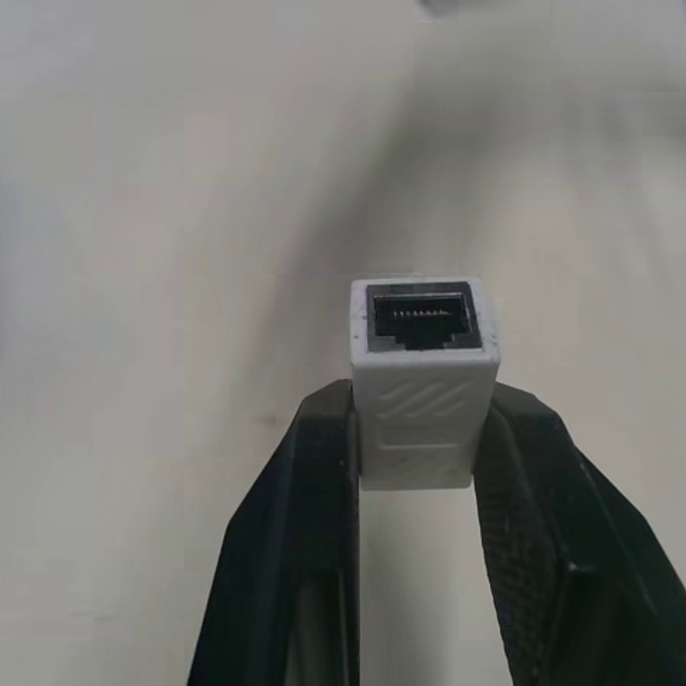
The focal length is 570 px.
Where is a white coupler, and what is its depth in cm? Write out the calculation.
Pixel: (422, 375)
Opposite edges: (353, 383), (495, 383)
Size in the image = 495 − 353 = 142 px
Actual size ≈ 2.0 cm
Distance = focal length × actual size ÷ size in the image = 570 × 2.0 ÷ 142 = 8.0 cm
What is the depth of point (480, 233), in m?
0.23
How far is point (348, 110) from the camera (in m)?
0.28
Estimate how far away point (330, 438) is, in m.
0.07
